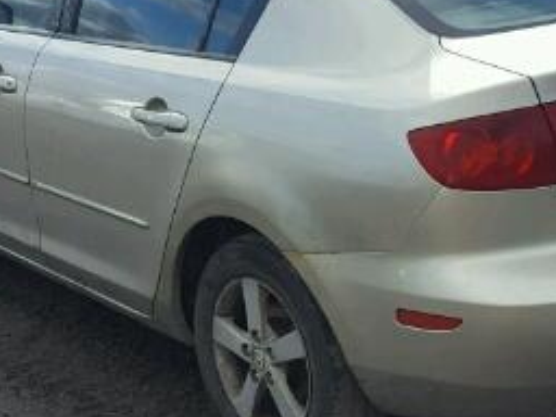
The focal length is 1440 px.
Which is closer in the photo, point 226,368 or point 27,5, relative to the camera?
point 226,368

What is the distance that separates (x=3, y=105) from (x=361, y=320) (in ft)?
5.84

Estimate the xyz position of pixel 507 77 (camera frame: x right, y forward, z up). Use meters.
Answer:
(0.52, 3.27, 0.30)

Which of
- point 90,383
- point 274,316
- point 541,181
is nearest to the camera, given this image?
point 541,181

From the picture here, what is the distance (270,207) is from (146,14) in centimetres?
92

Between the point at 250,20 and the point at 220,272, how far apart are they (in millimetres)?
678

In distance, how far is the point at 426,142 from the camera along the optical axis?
3266mm

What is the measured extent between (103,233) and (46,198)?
336 mm

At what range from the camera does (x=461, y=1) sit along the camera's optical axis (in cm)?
368

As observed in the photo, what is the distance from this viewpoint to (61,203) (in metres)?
4.49

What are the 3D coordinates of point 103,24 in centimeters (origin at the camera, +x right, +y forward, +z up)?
(-52, 438, 55)

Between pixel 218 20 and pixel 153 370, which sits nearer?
pixel 218 20

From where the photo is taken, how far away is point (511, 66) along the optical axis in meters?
3.32

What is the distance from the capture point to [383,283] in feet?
11.0

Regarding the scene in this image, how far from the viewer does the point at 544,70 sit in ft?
10.7

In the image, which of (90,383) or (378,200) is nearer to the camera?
(378,200)

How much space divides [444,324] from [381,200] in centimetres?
32

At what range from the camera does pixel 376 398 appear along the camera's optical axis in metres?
3.52

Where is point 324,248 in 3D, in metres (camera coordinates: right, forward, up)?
(0.11, 3.47, -0.10)

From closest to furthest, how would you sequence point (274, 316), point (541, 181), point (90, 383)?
point (541, 181)
point (274, 316)
point (90, 383)

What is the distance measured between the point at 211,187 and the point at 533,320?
991 mm

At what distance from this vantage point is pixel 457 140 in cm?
323

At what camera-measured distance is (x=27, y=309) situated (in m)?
5.33
